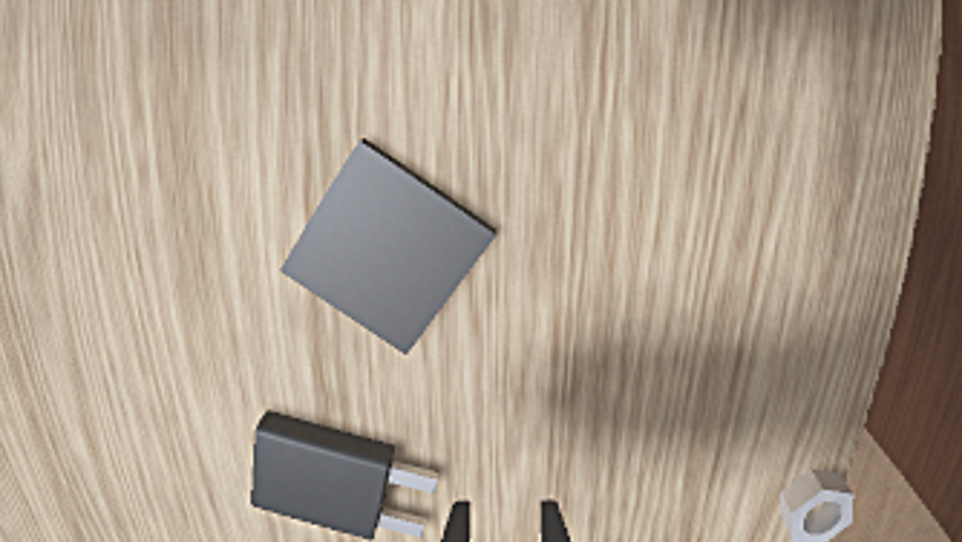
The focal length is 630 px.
> right shift needed to reach the plug at <329, 477>? Reply YES or NO.
NO
> Relative to the hand, does the tile at <387, 246> fall on the left or right?
Left
> Which gripper-frame move puts the fingers right at the nut at <822, 517> in cm? Round it.
Right by 13 centimeters; down by 5 centimeters; forward by 4 centimeters
> Check the distance from my fingertips to the surface at <548, 116>. In cm, please. Round it.
Around 11 centimeters
> Where is the tile at <387, 246> vertically relative to where my hand is pointing, in the wrist camera image in cm? Round it.
Up by 5 centimeters
> How much reach is still needed along the approach axis to get level with the plug at <329, 477> in cm? Round it.
Around 4 centimeters
